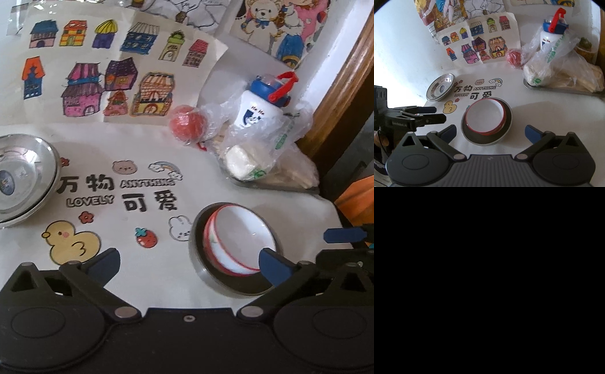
How far back from the lens is the steel tray located at 561,89 (cm)?
26.3 cm
Assess if the white bowls located at 485,115 is at a larger distance from the camera than the steel plates located at 440,87. Reply YES or NO.
NO
Is point 466,71 farther from the camera than point 454,40, or is it the other way around?
point 466,71
